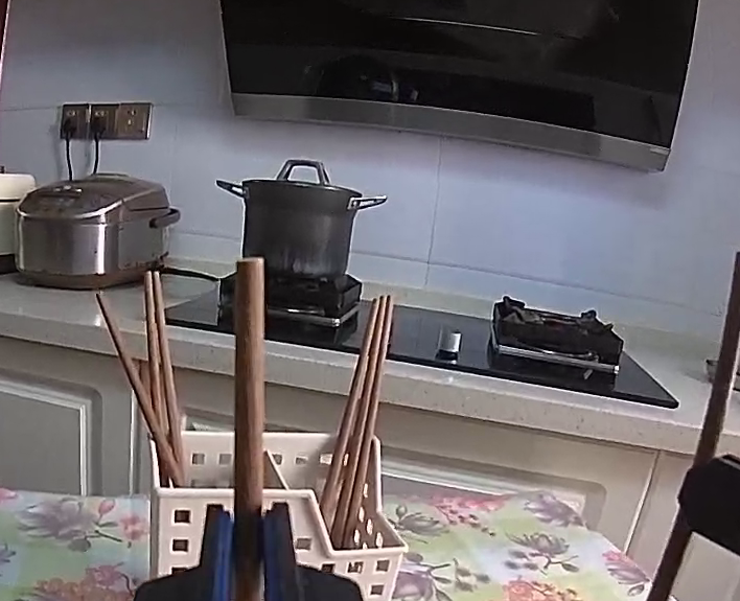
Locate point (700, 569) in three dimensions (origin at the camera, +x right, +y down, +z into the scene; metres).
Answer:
(0.504, 0.368, 0.800)

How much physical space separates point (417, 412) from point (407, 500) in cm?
18.0

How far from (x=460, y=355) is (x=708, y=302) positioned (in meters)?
0.730

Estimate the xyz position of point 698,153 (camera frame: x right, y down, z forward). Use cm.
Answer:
(73.2, -33.2, 126.6)

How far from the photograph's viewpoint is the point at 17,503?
1.665 ft

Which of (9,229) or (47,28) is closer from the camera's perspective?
(9,229)

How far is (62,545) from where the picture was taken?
459 mm

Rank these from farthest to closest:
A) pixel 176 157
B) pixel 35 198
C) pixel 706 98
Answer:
1. pixel 176 157
2. pixel 706 98
3. pixel 35 198

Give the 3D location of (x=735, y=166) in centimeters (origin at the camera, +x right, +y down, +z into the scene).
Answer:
(82.5, -31.0, 125.6)

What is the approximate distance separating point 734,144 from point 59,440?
1474 millimetres

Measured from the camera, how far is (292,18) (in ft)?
3.797

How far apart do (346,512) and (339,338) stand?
0.570 meters

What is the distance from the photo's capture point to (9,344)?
0.912 meters

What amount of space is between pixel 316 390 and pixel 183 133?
0.847 m

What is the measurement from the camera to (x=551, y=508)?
2.277ft

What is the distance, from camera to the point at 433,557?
1.809 feet

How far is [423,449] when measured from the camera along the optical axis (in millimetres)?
836

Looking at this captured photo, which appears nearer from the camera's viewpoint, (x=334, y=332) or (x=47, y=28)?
(x=334, y=332)

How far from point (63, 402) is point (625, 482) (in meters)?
0.839

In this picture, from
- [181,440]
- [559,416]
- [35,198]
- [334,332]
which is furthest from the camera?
[35,198]

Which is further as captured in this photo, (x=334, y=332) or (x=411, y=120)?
(x=411, y=120)

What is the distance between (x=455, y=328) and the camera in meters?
1.139

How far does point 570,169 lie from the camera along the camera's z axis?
1.314m
